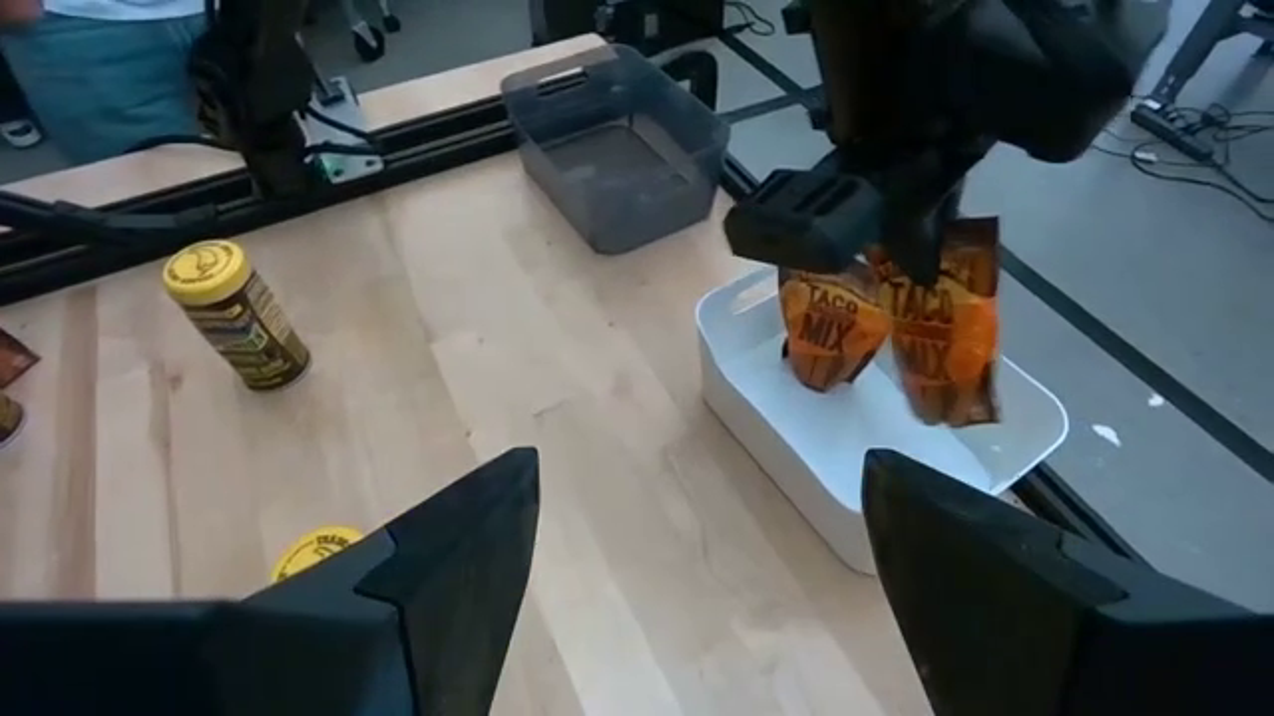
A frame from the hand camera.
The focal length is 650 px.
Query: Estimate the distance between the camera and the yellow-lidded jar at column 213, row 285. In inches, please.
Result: Roughly 15.5 inches
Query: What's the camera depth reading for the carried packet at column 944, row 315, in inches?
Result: Roughly 12.4 inches
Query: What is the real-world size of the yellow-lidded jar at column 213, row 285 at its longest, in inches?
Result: Roughly 4.5 inches
